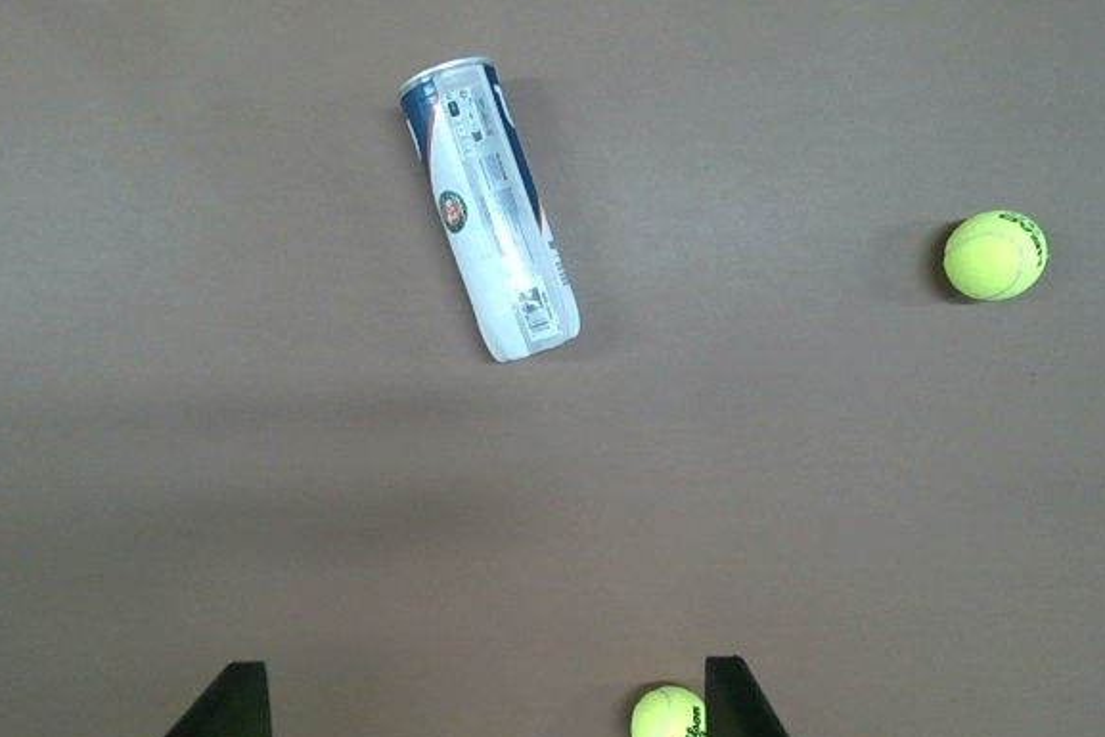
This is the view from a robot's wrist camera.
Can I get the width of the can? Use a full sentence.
The physical width of the can comes out to 2.8 inches.

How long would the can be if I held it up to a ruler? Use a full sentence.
The estimated length of the can is 8.2 inches.

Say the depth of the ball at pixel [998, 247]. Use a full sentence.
Measured from the camera, the ball at pixel [998, 247] is 21.0 inches away.

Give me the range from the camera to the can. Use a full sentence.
The camera's distance to the can comes out to 20.1 inches.

